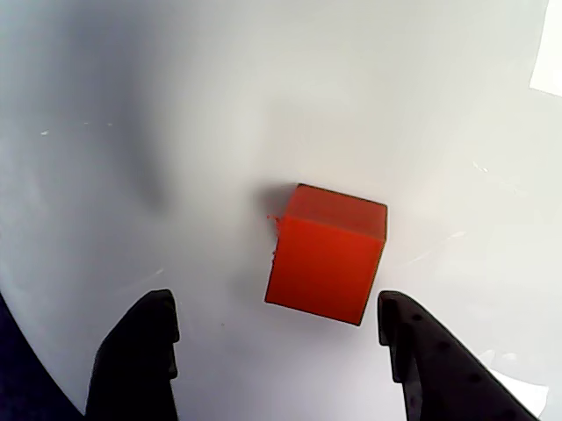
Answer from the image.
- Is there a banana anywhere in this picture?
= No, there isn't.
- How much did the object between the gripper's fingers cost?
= Can't tell from the photo.
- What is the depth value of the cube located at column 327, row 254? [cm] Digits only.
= 9.5
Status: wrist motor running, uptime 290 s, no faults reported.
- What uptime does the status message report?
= The reported uptime is 290 s.
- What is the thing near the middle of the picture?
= A red cube.
